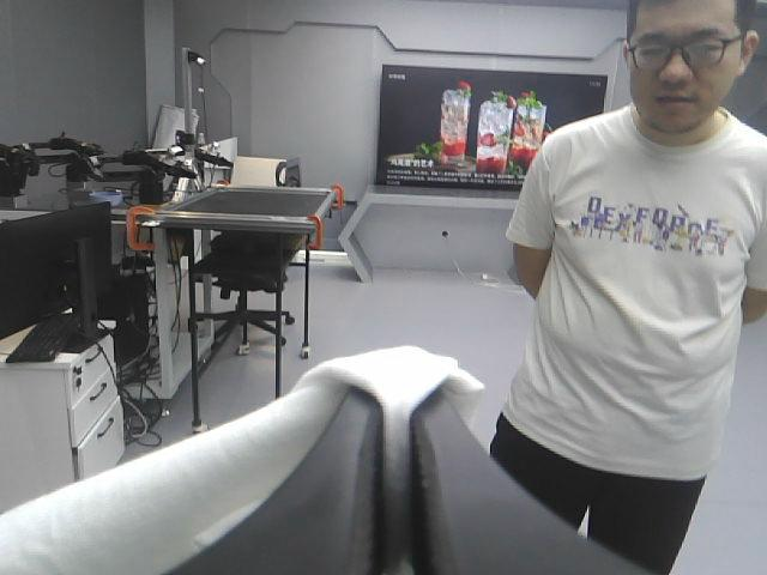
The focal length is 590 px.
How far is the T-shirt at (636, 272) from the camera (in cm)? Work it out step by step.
Real size ~ 62.4 cm
Opposite edges: (632, 474), (639, 132)
Size in pixels = sqrt((639 - 632)**2 + (474 - 132)**2) = 342 px
Distance from the camera = focal length * real size / size in pixels = 590 * 62.4 / 342 = 107.6 cm
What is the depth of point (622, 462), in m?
1.110
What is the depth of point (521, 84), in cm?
508.5
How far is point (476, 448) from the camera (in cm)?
8.8
